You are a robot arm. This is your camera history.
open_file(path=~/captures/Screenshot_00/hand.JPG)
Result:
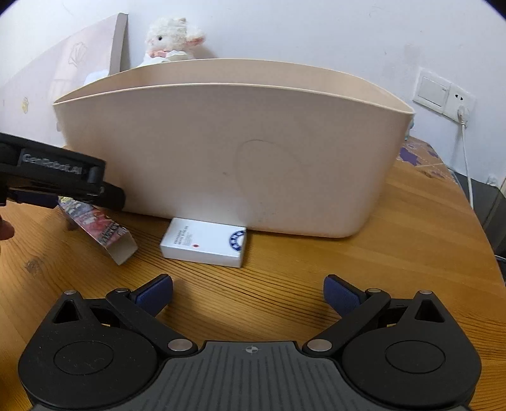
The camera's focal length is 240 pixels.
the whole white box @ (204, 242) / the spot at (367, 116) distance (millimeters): 131
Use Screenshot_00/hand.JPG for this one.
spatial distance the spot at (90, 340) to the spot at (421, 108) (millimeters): 629
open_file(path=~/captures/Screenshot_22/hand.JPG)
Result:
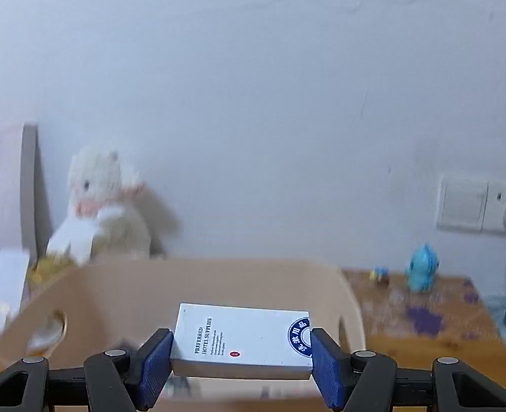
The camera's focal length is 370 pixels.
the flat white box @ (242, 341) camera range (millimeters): 130
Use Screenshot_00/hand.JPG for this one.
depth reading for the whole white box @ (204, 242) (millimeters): 163
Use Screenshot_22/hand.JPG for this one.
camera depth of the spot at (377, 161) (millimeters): 569
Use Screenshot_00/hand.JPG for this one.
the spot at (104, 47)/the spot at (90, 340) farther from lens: spot at (104, 47)
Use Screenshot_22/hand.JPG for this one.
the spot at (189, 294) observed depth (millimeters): 394
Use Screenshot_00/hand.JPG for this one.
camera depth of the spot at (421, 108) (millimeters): 395
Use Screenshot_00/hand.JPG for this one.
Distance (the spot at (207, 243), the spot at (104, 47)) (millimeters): 700
